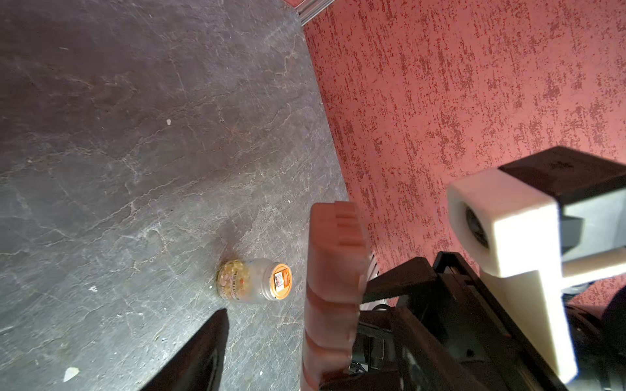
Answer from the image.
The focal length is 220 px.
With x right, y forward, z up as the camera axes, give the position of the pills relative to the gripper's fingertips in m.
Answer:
(-0.096, 0.178, -0.044)
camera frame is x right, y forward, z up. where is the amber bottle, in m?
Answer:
(-0.064, 0.252, -0.093)
